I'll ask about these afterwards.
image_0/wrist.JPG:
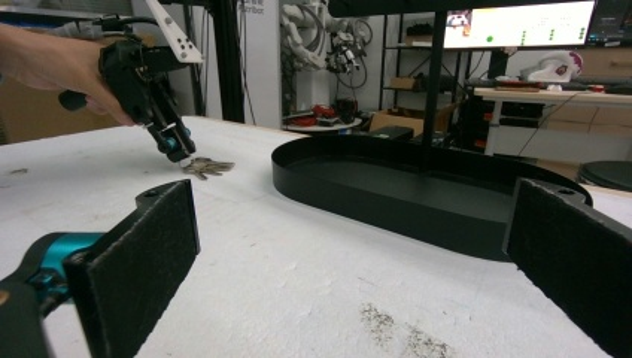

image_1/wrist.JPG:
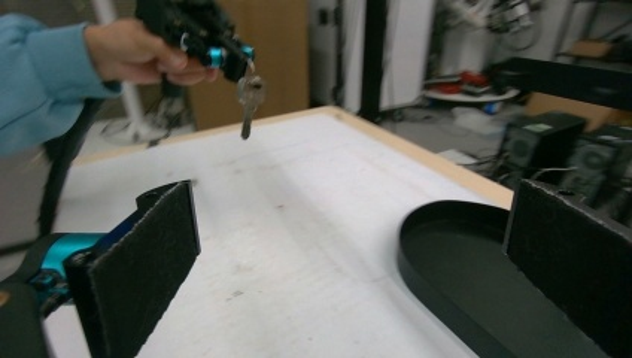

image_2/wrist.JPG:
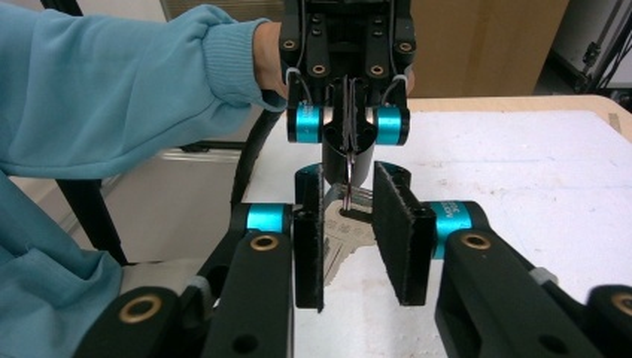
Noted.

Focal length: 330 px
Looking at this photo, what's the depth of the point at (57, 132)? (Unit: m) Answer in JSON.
{"answer_m": 0.30}
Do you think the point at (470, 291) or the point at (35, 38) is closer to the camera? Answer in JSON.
{"answer": "point at (470, 291)"}
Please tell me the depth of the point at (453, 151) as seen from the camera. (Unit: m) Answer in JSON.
{"answer_m": 0.44}
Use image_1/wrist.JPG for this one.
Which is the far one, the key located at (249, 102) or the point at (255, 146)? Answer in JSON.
{"answer": "point at (255, 146)"}
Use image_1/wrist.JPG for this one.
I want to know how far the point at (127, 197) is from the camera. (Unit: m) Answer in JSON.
{"answer_m": 0.46}
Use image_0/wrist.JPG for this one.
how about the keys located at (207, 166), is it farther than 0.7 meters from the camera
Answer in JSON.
{"answer": false}
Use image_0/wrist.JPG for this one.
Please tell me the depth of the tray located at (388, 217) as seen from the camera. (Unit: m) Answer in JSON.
{"answer_m": 0.26}
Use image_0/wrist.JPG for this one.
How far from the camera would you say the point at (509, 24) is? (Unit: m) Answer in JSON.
{"answer_m": 1.46}
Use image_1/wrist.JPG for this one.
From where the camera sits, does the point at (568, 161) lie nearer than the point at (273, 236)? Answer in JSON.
{"answer": false}
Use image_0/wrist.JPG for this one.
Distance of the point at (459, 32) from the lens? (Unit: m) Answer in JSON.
{"answer_m": 1.56}
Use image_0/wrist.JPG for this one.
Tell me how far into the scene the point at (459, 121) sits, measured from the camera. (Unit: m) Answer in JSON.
{"answer_m": 2.61}
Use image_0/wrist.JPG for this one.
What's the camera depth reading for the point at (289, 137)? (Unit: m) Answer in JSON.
{"answer_m": 0.54}
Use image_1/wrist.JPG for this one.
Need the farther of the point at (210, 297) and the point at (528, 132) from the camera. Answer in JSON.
{"answer": "point at (528, 132)"}
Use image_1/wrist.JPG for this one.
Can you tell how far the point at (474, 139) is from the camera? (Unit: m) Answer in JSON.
{"answer_m": 2.30}
